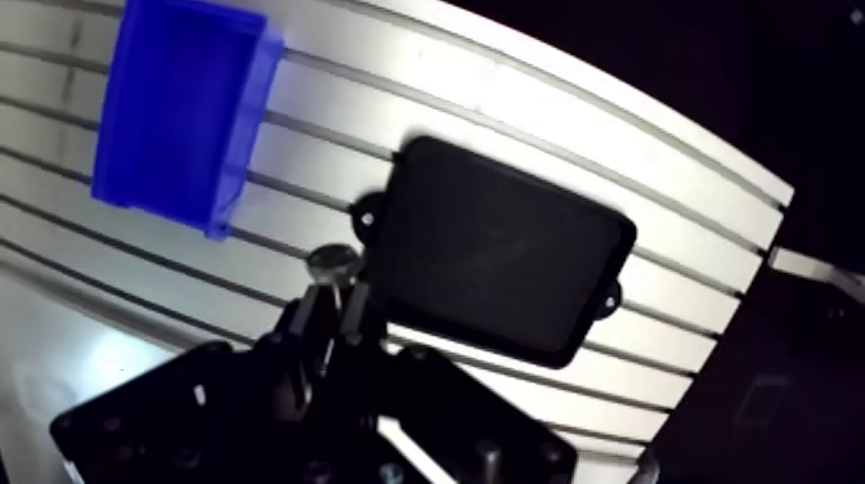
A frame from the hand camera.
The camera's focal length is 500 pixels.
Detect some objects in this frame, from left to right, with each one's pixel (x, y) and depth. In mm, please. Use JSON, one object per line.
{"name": "blue plastic bin", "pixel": [189, 83], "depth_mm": 334}
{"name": "black plastic tray", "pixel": [470, 247], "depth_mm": 396}

